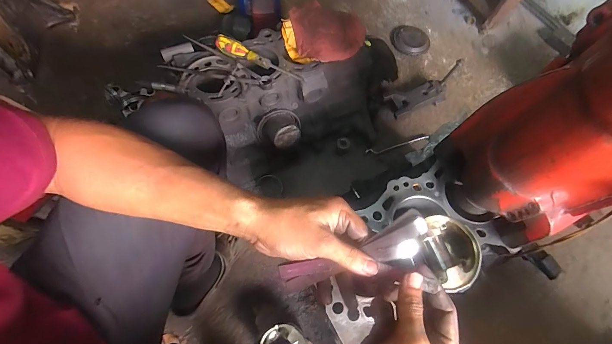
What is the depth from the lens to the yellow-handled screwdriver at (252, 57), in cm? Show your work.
Edge pixels: (215, 40), (303, 81)
Real size parallel to the image plane ≈ 20.0 cm
Apparent size = √((303 − 215)² + (81 − 40)²) = 97 px
Focal length ≈ 300 px
Depth = focal length × real size ÷ apparent size = 300 × 20.0 ÷ 97 = 61.9 cm
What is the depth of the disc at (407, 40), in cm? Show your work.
Edge pixels: (390, 40), (430, 40)
Real size parallel to the image plane ≈ 13.6 cm
Apparent size = 430 − 390 = 40 px
Depth = focal length × real size ÷ apparent size = 300 × 13.6 ÷ 40 = 102.0 cm
